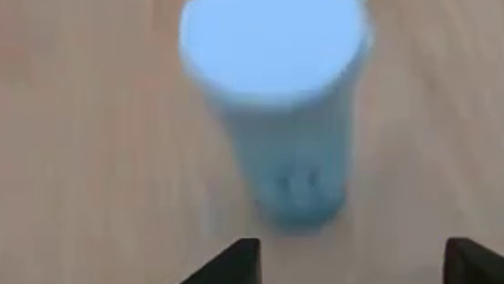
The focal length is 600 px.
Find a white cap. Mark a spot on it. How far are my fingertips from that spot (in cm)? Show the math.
Where the fingertips would meet: pixel (352, 259), depth: about 10.9 cm
White cap: pixel (273, 15), depth: about 8.3 cm
Forward = object depth - fingertip depth = 8.3 - 10.9 = -2.6 cm
Right of the fingertips: about -1.3 cm
Down from the fingertips: about -3.8 cm
Total distance = sqrt(forward^2 + right^2 + down^2) = sqrt((-2.6)^2 + (-1.3)^2 + (-3.8)^2) = 4.8 cm
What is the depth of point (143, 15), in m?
0.161
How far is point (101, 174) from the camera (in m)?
0.142
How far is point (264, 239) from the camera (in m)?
0.133
